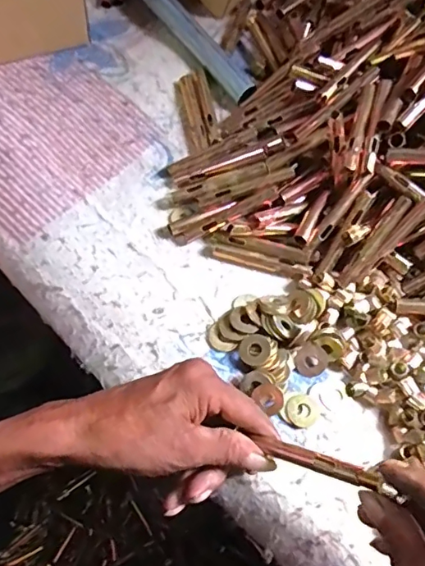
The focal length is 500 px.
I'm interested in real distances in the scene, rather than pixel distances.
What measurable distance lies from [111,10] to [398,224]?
1.214 ft

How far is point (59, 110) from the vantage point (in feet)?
1.541

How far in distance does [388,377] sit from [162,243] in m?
0.212

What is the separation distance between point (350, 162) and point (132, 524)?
0.546 metres

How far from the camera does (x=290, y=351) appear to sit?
1.286 feet

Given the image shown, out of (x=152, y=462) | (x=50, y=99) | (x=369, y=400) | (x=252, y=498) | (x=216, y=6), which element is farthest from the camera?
(x=216, y=6)

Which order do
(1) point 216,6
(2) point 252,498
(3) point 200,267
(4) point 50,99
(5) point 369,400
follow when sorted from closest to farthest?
(2) point 252,498, (5) point 369,400, (3) point 200,267, (4) point 50,99, (1) point 216,6

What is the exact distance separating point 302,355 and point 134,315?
135mm

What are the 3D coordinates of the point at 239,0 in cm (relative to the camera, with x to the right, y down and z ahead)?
(2.8, -28.8, 53.2)

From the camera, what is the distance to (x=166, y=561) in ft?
2.122

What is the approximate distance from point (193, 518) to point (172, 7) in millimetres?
603

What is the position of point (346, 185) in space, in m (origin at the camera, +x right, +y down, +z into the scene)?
(0.111, -0.080, 0.425)

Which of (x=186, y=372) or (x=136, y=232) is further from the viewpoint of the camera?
(x=136, y=232)

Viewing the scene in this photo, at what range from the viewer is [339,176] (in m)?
0.435

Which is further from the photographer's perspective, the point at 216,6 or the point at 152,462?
the point at 216,6

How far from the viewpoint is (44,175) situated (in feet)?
1.440

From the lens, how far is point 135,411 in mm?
291

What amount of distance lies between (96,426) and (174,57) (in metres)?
0.378

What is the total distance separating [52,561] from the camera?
0.683 metres

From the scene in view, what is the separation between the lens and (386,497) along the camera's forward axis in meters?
0.267

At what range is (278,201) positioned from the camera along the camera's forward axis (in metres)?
0.427

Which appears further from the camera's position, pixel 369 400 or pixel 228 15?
pixel 228 15

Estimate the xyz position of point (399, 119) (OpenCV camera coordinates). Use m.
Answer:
(0.146, -0.127, 0.403)
